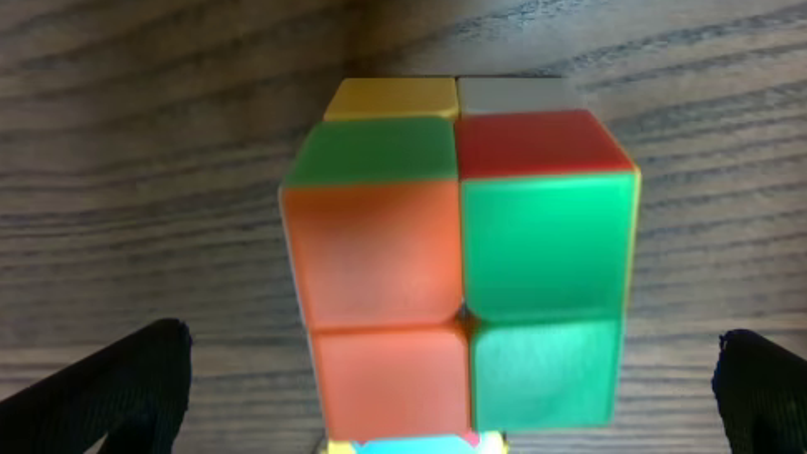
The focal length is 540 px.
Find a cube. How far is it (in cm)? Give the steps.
Pixel: (394, 373)
Edges: (319, 389), (468, 377)
Span in the image = sqrt((468 - 319)**2 + (389 - 377)**2) = 149 px
True span ~ 2.4 cm
Distance from the camera = focal length * true span / span in the image = 540 * 2.4 / 149 = 8.7 cm
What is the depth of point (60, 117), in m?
0.12
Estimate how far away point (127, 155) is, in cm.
12.2
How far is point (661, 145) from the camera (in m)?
0.13
